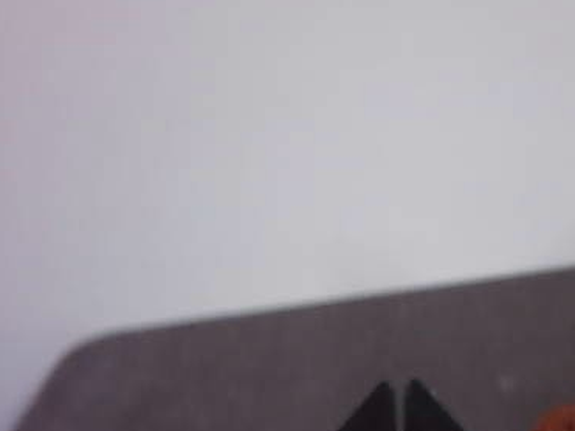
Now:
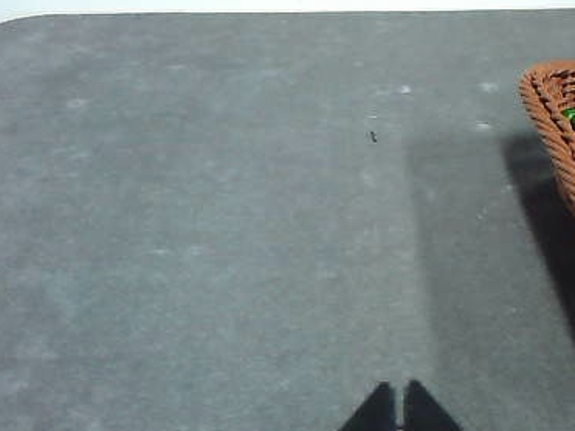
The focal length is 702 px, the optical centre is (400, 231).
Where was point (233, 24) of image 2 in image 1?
[273, 321]
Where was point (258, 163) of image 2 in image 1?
out of view
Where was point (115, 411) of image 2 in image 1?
out of view
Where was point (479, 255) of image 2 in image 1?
out of view
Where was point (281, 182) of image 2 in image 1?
out of view
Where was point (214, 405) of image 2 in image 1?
out of view
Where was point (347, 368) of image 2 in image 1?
out of view
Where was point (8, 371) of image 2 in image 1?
out of view
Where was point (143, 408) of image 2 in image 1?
out of view
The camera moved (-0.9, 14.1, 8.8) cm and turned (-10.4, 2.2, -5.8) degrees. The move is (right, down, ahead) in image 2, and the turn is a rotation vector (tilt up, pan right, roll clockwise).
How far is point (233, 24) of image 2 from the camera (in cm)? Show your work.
Same point in image 1: (273, 321)
Lens distortion: small
Corrected for the turn = (273, 321) rotated by (10.4, -2.2, 5.8) degrees = (244, 179)
Disparity in y = 179 − 24 = 155 px
Pixels from centre = 179 − 231 = -52 px
Depth = (focal length × move down − pixels from centre × move ahead) / disparity = (702 × 14.1 − (-52) × 8.8) / 155 = (9898.2 − (-457.6)) / 155 = 10355.8 / 155 = 66.8 cm
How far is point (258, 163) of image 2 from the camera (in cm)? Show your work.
Same point in image 1: out of view, so can't triangulate
Depth by eye ≈ 44.1 cm
